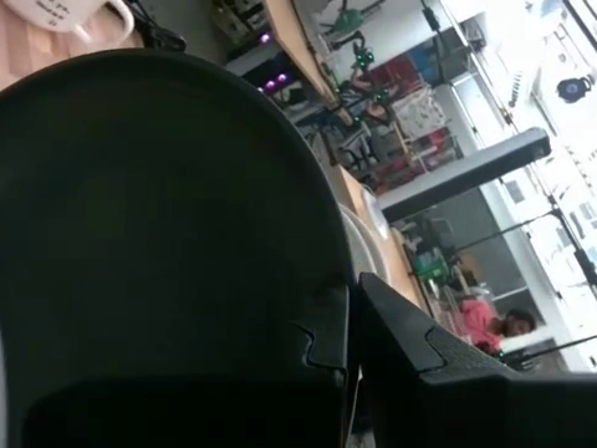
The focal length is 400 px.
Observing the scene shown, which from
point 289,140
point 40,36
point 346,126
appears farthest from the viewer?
point 346,126

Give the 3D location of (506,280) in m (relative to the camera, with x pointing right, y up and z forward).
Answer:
(1.543, -0.419, 2.903)

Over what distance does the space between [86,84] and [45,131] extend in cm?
2.4

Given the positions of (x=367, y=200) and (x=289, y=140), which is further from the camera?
(x=367, y=200)

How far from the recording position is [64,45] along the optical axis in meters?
0.469

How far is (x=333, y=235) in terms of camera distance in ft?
0.404

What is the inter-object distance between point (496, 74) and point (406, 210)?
10.098ft

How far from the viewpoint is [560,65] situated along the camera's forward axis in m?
4.008

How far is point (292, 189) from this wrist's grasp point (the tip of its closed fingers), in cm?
4.2

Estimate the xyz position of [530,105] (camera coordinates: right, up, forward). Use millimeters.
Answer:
(2500, 1281, 4186)

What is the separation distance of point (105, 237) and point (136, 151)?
0.112ft

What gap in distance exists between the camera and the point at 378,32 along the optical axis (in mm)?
4135

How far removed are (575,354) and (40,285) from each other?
352.0cm

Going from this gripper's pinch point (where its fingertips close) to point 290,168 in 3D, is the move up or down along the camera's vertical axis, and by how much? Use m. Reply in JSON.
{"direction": "up", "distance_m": 0.036}

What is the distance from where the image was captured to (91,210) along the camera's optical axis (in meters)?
0.157

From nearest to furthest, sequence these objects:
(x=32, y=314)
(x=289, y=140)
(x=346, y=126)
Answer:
(x=289, y=140) < (x=32, y=314) < (x=346, y=126)

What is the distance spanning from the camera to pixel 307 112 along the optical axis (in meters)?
3.394

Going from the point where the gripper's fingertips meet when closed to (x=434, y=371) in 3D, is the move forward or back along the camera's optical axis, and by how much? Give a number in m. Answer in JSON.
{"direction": "back", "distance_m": 0.051}

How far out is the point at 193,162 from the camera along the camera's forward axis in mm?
146

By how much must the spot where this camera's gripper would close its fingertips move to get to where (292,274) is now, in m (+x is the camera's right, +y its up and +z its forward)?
(-0.019, 0.002, 0.024)

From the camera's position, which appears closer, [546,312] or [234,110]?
[234,110]

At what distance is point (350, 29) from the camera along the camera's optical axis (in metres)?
3.829

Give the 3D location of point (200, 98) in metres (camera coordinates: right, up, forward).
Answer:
(-0.033, 0.042, 0.140)

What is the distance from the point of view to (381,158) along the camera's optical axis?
472.7 cm

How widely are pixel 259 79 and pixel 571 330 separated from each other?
3.032m

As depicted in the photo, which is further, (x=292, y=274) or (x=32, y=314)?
(x=32, y=314)

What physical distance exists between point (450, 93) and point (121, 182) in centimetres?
482.8
